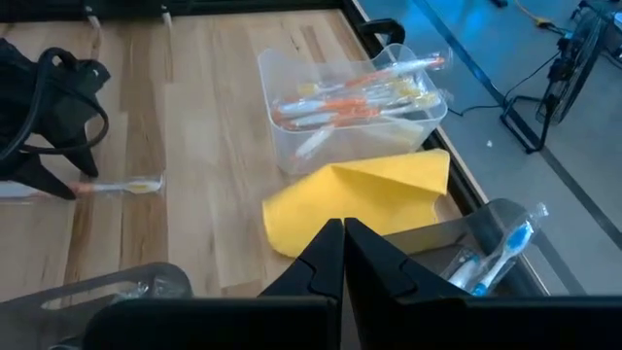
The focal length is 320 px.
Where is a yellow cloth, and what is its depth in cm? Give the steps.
Location: (383, 190)
Edges: (265, 221), (447, 178)
Size in the image = sqrt((447 - 265)^2 + (221 - 178)^2) = 187 px
Actual size: about 20.0 cm
Depth = focal length * actual size / size in the image = 320 * 20.0 / 187 = 34.2 cm
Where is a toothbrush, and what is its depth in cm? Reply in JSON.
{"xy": [517, 241], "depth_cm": 26.0}
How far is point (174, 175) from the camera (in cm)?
35.3
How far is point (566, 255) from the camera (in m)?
1.365
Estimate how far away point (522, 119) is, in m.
1.841
